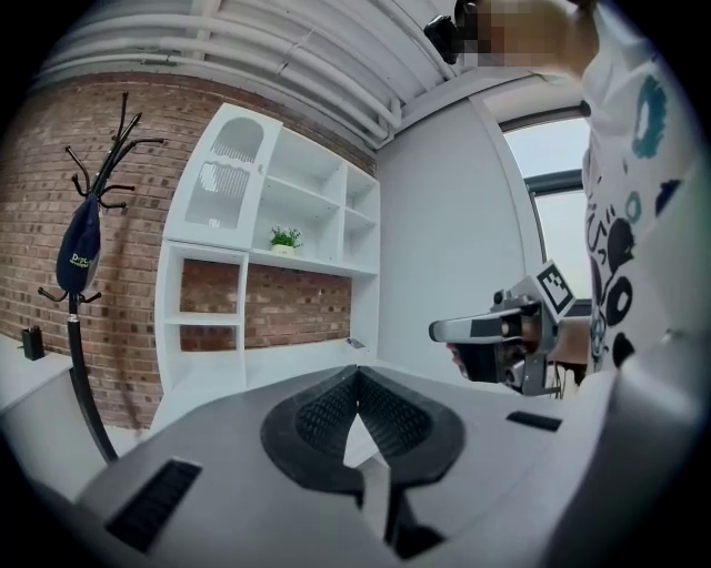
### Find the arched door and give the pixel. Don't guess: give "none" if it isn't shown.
(228, 183)

